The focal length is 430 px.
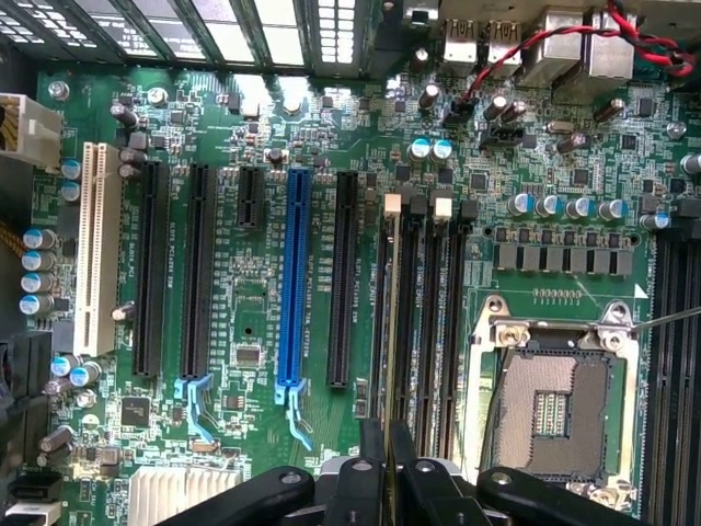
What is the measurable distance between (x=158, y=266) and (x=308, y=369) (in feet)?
0.257

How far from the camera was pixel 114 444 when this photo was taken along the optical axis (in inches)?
7.35

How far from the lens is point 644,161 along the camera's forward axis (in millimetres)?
191

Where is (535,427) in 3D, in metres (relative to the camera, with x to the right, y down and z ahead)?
(0.082, 0.071, 0.190)

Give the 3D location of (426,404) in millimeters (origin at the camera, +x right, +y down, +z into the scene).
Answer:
(34, 60, 188)

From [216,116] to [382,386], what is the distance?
138 millimetres

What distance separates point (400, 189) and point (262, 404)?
112mm

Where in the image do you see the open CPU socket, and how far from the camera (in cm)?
(552,410), 19.0 cm

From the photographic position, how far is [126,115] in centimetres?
17.8

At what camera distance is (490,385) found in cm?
19.0

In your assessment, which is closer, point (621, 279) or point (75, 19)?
point (75, 19)

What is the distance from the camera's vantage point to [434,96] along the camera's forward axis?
0.586ft

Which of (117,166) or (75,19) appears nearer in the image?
(75,19)

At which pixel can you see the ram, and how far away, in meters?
(387, 329), 0.188 meters

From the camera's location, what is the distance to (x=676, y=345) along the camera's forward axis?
19.2 centimetres

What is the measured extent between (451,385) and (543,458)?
5.3 centimetres

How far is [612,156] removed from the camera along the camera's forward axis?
191mm

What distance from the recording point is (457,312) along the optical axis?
189mm
